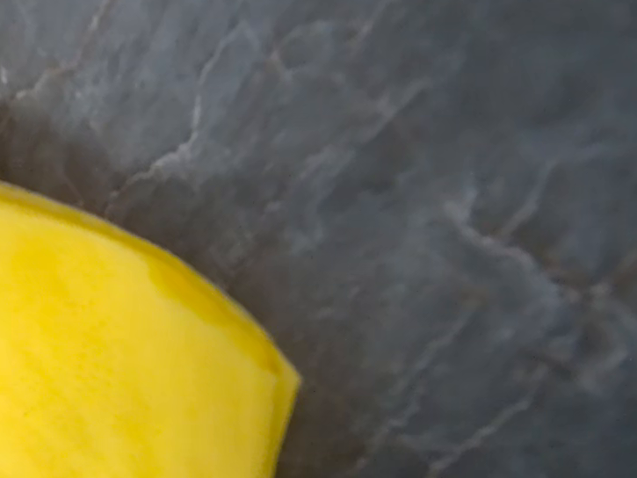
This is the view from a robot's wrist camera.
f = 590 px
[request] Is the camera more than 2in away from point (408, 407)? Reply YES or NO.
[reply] YES
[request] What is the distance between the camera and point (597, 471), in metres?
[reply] 0.067
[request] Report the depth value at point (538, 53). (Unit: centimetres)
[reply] 6.4
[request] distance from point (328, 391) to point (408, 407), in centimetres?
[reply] 1.0
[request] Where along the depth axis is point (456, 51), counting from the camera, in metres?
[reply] 0.067
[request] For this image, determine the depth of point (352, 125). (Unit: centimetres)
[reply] 7.3
